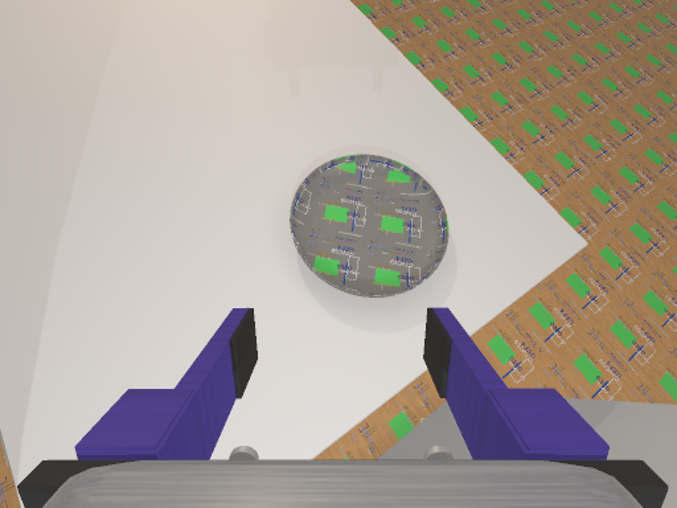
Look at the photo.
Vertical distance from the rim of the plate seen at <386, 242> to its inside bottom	27 millimetres
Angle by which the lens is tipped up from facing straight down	23 deg
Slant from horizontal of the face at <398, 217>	0 deg
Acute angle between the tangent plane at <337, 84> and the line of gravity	90 deg
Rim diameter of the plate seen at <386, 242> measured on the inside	228 millimetres
